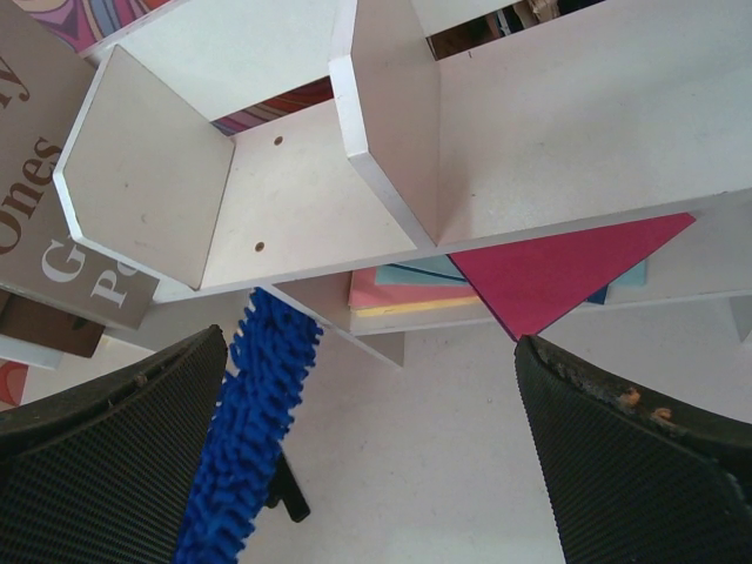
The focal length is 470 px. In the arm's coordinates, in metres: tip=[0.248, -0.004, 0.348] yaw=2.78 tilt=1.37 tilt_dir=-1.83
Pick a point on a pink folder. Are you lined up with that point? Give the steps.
Pink folder: pixel (534, 281)
Where the gripper would land if lowered vertically: (459, 404)
Offset right in the image ≈ 0.032 m
Offset up in the image ≈ 0.113 m
Image right, in the arm's axes = (cos(yaw), sin(yaw)) = (cos(2.78), sin(2.78)) = (-0.935, 0.354)
Image up, in the arm's axes = (-sin(yaw), cos(yaw)) = (-0.354, -0.935)
Move = offset right * image right + offset up * image up = 0.032 * (-0.935, 0.354) + 0.113 * (-0.354, -0.935) = (-0.070, -0.094) m
New position = tip + move = (0.248, -0.004) + (-0.070, -0.094) = (0.178, -0.098) m
Length of the move = sqrt((-0.070)^2 + (-0.094)^2) = 0.117 m
Lined up (within 0.02 m)? 0.117 >= 0.02, so no
